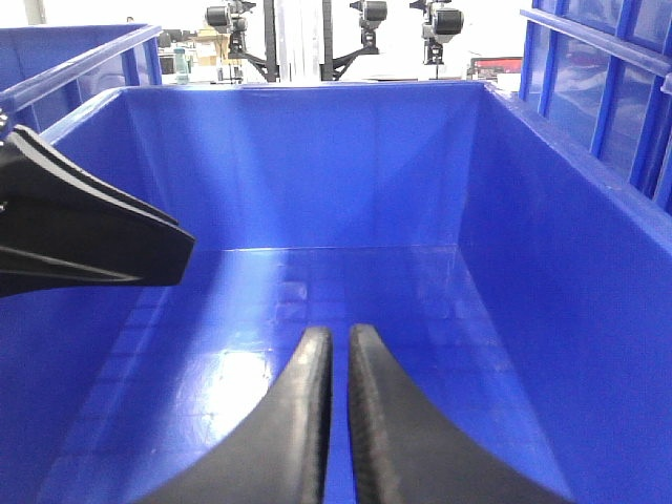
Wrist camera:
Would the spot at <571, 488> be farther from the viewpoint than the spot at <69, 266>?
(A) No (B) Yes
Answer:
B
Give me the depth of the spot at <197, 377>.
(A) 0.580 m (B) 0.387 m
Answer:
B
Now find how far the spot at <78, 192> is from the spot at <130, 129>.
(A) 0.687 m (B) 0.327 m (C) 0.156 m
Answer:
B
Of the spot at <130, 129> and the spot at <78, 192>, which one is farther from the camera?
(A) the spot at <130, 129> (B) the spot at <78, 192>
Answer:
A
